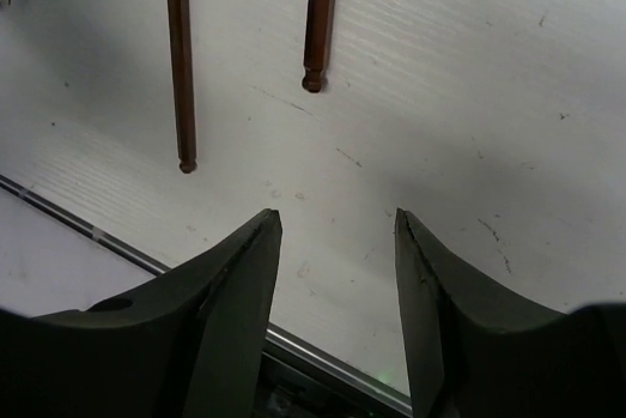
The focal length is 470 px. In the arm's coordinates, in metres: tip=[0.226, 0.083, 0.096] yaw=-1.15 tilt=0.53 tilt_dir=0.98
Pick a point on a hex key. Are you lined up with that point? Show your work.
Hex key: at (184, 105)
Going straight down, the gripper lands at: (399, 127)
Offset right in the image ≈ -0.117 m
Offset up in the image ≈ 0.000 m
Image right, in the arm's axes = (cos(yaw), sin(yaw)) = (cos(-1.15), sin(-1.15)) = (0.408, -0.913)
Image up, in the arm's axes = (-sin(yaw), cos(yaw)) = (0.913, 0.408)
Move = offset right * image right + offset up * image up = -0.117 * (0.408, -0.913) + 0.000 * (0.913, 0.408) = (-0.048, 0.107) m
Goal = tip + move = (0.226, 0.083) + (-0.048, 0.107) = (0.178, 0.190) m
Distance to move = sqrt((-0.048)^2 + 0.107^2) = 0.117 m
Lined up (within 0.02 m)? 0.117 >= 0.02, so no
